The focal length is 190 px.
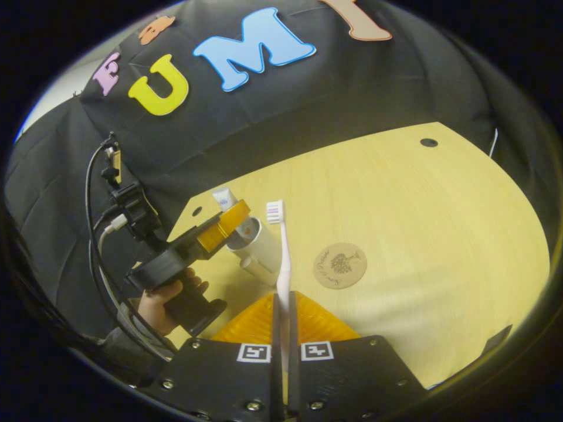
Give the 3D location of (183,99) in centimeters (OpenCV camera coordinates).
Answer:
(-37.8, -49.4, 53.0)

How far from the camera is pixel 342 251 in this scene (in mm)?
321

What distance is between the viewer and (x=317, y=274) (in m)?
0.308

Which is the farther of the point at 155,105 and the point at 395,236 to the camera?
the point at 155,105

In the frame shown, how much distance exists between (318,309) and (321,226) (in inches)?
11.54

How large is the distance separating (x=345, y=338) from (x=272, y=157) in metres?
0.689

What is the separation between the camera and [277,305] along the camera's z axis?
11.9 centimetres

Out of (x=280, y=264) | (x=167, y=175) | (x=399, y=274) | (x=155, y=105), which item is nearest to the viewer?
(x=399, y=274)

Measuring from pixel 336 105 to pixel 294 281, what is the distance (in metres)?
0.566

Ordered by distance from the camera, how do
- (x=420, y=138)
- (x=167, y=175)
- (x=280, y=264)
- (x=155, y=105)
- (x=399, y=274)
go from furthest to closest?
1. (x=167, y=175)
2. (x=155, y=105)
3. (x=420, y=138)
4. (x=280, y=264)
5. (x=399, y=274)

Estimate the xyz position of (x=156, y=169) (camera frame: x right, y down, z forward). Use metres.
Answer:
(-0.638, -0.248, 0.786)

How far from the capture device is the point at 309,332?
3.30 inches

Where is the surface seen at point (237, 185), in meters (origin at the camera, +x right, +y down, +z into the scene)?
(-0.173, -0.116, 0.730)

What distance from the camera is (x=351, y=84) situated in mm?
413

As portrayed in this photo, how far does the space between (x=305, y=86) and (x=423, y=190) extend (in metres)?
0.466

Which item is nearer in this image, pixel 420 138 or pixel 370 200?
pixel 370 200

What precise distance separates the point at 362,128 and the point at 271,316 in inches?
25.21

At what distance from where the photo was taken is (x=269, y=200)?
0.555 meters

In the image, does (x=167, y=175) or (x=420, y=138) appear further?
(x=167, y=175)

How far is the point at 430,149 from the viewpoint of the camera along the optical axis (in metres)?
0.399

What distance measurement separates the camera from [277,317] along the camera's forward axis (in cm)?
10.2

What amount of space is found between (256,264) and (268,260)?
0.211 feet

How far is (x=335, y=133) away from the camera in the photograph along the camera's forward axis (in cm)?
57.0
